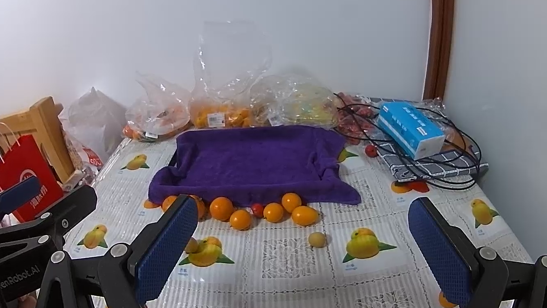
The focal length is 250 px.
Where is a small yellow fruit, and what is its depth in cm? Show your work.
Position in the image: (304, 216)
Endpoints: (291, 213), (318, 218)
Size in pixels = √((318 - 291)² + (218 - 213)²) = 27 px
Real size ≈ 4.2 cm
Depth = focal length × real size / size in pixels = 250 × 4.2 / 27 = 38.9 cm
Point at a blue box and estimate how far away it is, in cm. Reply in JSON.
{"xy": [411, 129], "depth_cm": 50.5}
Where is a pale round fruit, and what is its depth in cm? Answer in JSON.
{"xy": [318, 240], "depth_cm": 34.8}
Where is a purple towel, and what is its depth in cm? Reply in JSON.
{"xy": [247, 166], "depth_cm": 51.9}
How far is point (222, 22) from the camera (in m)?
0.52
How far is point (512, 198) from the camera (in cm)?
39.6
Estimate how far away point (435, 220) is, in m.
0.09
